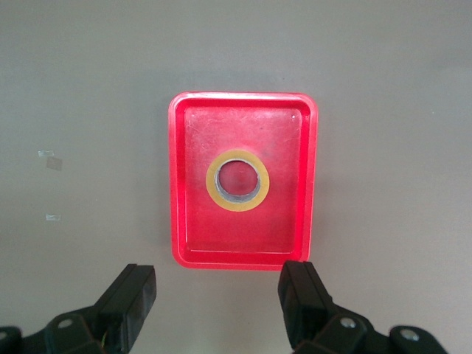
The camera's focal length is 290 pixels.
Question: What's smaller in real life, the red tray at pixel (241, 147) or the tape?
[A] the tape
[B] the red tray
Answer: [A] the tape

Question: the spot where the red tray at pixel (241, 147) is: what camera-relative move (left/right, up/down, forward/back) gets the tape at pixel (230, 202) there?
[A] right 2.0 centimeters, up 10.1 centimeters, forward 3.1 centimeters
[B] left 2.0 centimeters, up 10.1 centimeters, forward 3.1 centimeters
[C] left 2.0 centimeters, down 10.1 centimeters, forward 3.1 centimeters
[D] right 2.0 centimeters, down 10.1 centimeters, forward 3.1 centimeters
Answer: [A] right 2.0 centimeters, up 10.1 centimeters, forward 3.1 centimeters

